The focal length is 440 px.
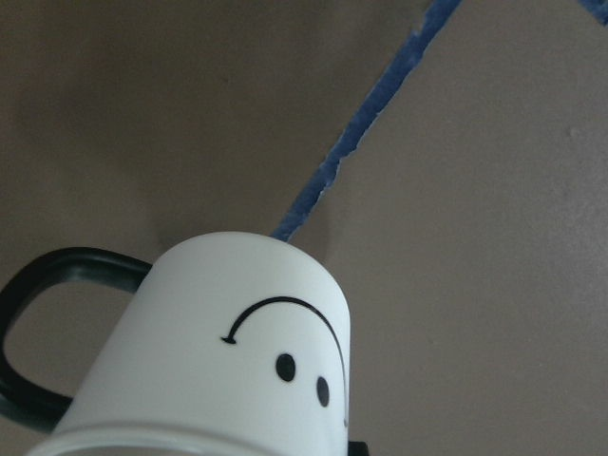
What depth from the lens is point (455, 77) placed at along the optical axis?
17.3 centimetres

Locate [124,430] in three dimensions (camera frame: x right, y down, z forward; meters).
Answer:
(-0.036, 0.040, 0.089)

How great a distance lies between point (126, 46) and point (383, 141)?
105 millimetres

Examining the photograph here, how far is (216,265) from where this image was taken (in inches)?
5.10

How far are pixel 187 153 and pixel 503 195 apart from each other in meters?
0.140

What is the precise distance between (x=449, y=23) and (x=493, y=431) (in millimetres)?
250

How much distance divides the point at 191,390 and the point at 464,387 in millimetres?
213

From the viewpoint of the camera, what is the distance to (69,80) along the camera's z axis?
0.166m

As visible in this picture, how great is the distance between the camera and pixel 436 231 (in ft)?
0.681

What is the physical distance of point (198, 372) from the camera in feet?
0.329

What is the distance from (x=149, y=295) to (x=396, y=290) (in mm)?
134

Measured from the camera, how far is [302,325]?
12.4cm

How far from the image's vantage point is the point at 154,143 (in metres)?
0.180

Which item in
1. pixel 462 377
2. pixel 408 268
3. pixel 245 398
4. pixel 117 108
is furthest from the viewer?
pixel 462 377

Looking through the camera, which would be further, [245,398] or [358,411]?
[358,411]

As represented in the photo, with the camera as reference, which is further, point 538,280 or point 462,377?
point 462,377

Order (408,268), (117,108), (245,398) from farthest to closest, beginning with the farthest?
(408,268)
(117,108)
(245,398)

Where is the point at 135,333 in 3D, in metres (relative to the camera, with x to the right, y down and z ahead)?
(-0.043, 0.026, 0.113)

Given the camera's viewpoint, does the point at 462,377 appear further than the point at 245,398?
Yes

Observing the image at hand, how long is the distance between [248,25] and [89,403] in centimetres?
13.2

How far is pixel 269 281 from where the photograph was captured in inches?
5.05

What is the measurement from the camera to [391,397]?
264 mm

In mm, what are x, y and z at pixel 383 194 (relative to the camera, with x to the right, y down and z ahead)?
(35, -16, 197)
